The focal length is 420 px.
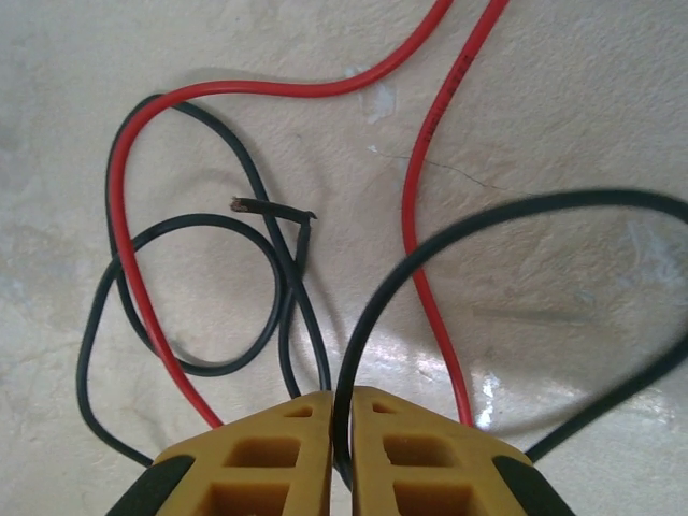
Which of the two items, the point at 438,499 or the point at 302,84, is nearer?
the point at 438,499

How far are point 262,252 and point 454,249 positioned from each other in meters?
0.05

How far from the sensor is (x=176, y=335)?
146 mm

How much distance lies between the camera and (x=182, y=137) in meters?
0.13

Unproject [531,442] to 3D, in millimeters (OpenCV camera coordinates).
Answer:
(48, 47, 106)

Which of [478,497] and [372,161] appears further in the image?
[372,161]

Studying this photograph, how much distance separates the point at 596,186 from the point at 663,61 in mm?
25

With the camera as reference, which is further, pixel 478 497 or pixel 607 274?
pixel 607 274

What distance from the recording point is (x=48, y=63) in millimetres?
139

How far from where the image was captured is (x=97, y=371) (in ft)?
0.55

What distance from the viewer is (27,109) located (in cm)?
14.8

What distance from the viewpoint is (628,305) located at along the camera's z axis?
91 millimetres

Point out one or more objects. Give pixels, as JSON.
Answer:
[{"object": "red cable", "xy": [122, 215]}]

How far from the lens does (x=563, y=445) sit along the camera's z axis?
103 mm

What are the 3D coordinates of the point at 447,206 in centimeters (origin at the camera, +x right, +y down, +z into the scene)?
(2.5, -1.2, 10.1)

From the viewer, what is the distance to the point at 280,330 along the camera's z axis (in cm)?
12.6

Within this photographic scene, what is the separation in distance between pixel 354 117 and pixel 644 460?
10.5 cm
